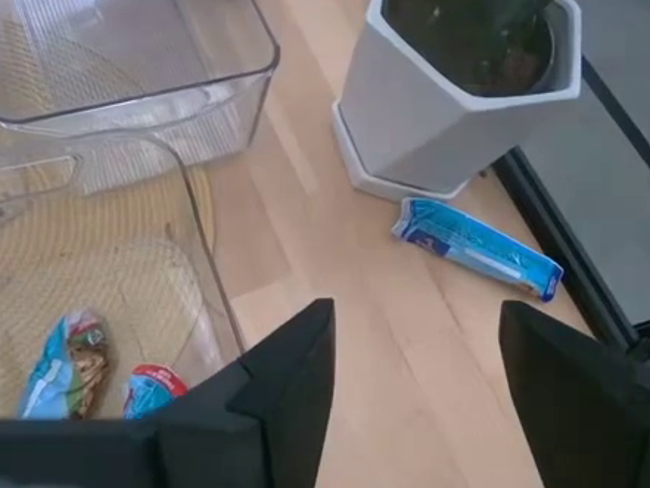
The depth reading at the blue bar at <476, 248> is 34 cm.
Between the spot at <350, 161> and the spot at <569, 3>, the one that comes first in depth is the spot at <569, 3>.
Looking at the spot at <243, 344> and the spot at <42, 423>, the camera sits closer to the spot at <42, 423>.
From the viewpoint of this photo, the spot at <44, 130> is 23 cm away.
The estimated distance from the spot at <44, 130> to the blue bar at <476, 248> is 27 cm.
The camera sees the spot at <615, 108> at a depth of 164 cm.
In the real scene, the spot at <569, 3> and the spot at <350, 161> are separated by 18 cm, point to point.
